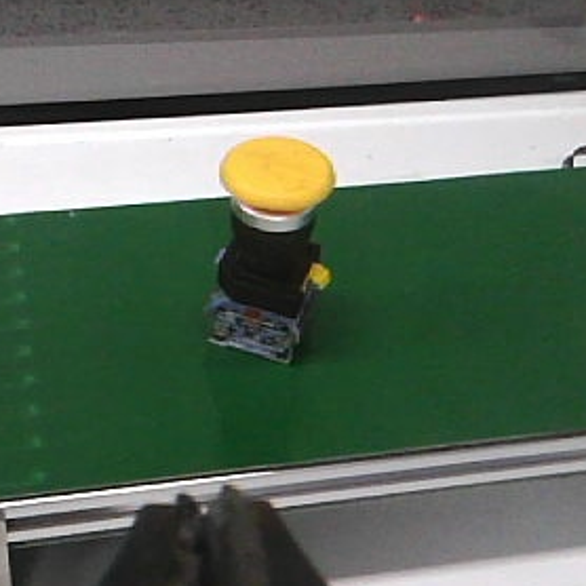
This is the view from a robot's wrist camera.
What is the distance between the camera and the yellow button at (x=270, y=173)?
about 326 mm
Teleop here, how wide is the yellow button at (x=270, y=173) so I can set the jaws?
about 35 mm
